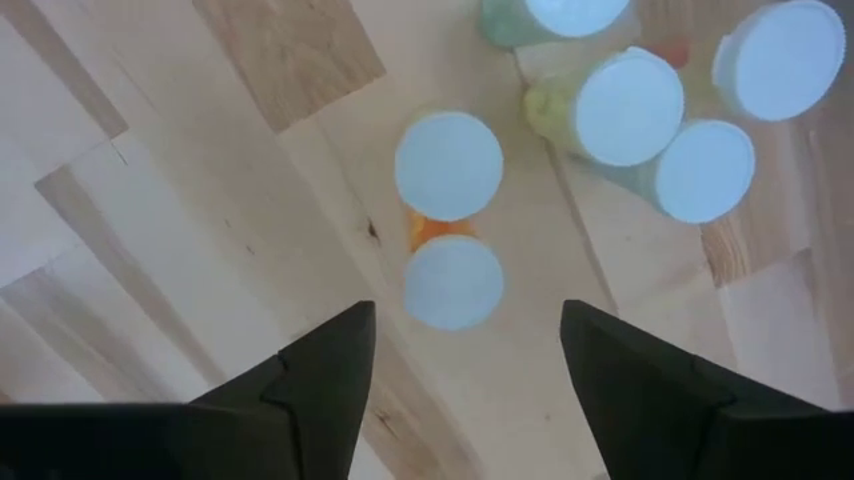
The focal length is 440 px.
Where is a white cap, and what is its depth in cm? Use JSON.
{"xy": [449, 158], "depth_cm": 10.3}
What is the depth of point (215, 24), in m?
0.144
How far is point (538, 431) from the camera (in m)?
0.212
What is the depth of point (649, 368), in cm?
7.1
